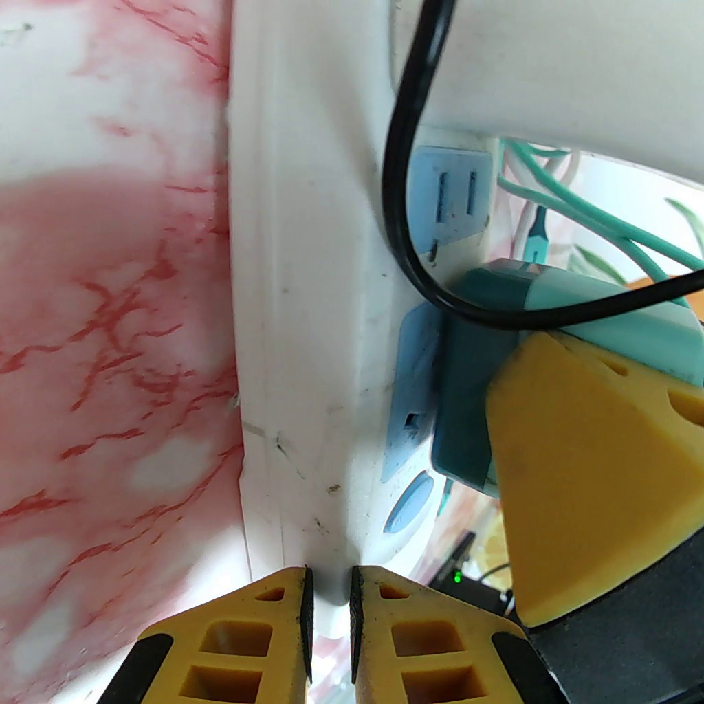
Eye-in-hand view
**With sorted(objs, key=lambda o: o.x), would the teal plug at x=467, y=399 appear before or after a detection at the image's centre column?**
after

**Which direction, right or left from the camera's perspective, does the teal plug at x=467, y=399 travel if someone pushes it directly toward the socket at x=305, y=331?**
left

